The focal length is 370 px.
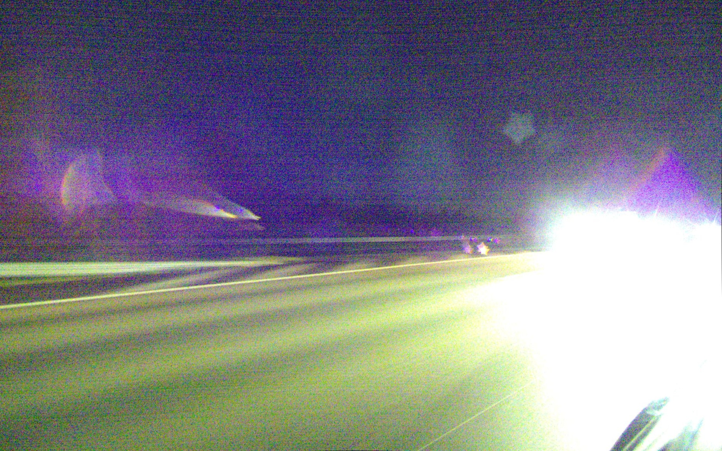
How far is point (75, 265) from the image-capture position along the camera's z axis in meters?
10.4

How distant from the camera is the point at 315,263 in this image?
1436cm

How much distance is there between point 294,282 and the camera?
9655 millimetres

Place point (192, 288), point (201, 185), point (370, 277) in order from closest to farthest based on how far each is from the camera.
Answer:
point (192, 288), point (370, 277), point (201, 185)

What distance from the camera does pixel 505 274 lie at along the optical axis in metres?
11.3

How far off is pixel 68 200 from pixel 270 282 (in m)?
20.3

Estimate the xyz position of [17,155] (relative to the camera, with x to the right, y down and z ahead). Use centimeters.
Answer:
(-2018, -376, 2220)

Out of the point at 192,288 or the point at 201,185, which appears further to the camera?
the point at 201,185

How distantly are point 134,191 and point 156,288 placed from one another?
1678 centimetres

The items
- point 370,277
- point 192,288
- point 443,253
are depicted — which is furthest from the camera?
point 443,253

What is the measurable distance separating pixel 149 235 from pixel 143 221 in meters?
1.04

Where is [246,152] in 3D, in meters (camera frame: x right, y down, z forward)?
(-7.83, -4.70, 26.53)

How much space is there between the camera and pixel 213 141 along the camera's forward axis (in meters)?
24.0

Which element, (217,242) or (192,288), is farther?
(217,242)

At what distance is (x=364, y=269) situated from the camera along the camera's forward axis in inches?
492

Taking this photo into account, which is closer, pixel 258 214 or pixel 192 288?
pixel 192 288

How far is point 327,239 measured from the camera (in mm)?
24622

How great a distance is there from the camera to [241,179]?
1098 inches

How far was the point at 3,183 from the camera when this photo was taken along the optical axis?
72.2 feet

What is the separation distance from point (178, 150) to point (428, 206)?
58122 mm

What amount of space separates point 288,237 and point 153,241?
27.3 ft

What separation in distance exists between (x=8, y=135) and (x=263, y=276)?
22.3 m

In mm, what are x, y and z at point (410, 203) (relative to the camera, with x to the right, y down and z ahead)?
(10857, -3379, 75274)
